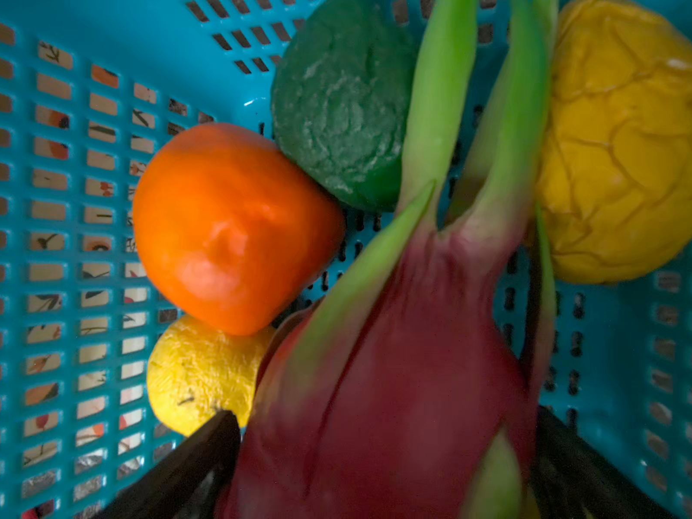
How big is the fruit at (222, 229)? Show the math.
True size ≈ 6.0 cm
Edges: (163, 293), (287, 160)
Size in pixels = √((287 − 163)² + (293 − 160)²) = 182 px
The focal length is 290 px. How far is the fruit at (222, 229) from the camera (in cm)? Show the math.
Depth = focal length × true size / size in pixels = 290 × 6.0 / 182 = 9.6 cm
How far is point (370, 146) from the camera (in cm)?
9.0
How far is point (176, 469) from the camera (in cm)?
6.7
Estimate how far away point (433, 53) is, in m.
0.073
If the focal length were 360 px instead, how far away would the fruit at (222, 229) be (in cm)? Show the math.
Depth = focal length × true size / size in pixels = 360 × 6.0 / 182 = 11.9 cm
